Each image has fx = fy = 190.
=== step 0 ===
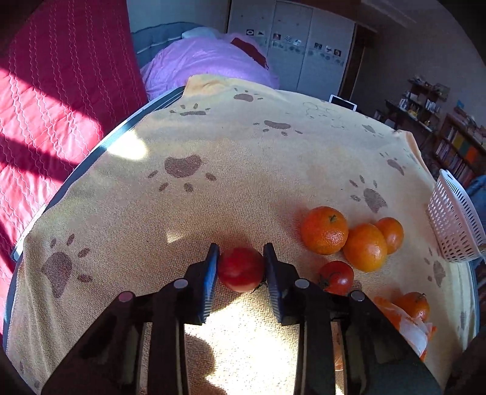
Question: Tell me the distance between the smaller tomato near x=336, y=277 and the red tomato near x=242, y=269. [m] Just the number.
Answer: 0.068

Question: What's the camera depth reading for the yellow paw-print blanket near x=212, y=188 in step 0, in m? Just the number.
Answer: 0.179

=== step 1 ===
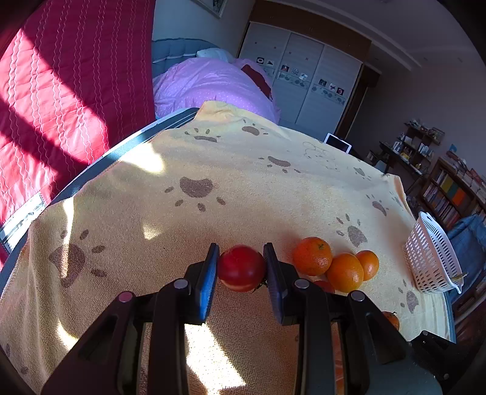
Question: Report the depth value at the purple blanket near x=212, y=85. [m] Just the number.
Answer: 0.946

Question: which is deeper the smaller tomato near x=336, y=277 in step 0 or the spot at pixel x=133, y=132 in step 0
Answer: spot at pixel x=133, y=132 in step 0

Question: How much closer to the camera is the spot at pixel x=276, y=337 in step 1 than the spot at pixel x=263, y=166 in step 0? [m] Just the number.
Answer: 0.087

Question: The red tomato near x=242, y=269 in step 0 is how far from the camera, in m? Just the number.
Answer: 0.100

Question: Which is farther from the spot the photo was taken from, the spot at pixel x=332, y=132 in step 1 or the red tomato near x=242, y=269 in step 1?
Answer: spot at pixel x=332, y=132 in step 1

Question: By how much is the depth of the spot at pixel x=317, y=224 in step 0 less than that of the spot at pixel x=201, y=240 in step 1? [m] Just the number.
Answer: 0.041

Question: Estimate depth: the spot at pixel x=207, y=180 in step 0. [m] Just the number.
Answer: 0.187

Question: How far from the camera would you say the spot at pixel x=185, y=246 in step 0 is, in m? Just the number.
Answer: 0.137

